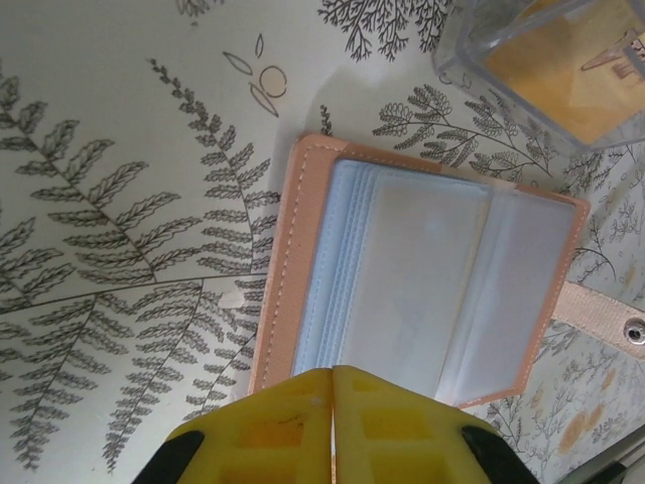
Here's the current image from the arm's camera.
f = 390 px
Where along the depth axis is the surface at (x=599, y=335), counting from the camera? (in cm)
18.9cm

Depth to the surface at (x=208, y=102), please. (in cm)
9.0cm

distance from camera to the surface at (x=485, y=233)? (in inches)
5.7in

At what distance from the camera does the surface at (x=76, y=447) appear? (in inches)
3.8in

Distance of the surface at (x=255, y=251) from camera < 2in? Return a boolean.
false

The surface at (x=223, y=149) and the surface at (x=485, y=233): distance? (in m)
0.100m

